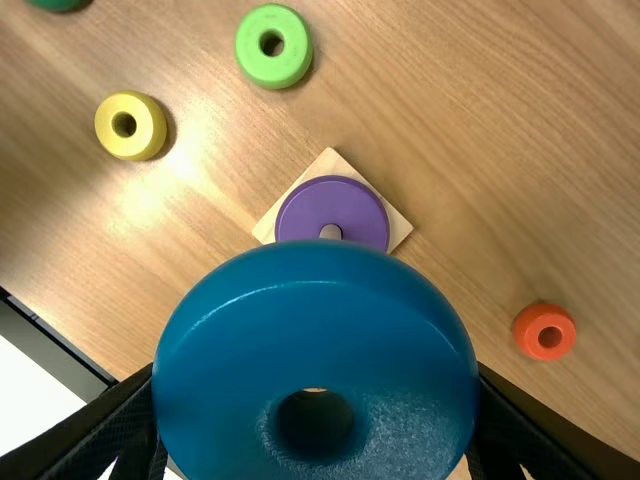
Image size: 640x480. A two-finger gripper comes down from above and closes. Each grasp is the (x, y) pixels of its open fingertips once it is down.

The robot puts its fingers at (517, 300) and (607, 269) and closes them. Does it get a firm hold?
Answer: No

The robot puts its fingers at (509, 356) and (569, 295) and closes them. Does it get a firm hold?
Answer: Yes

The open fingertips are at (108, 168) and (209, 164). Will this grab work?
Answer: No

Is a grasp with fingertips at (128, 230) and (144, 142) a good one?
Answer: No

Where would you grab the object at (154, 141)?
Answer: [[132, 173], [140, 77]]

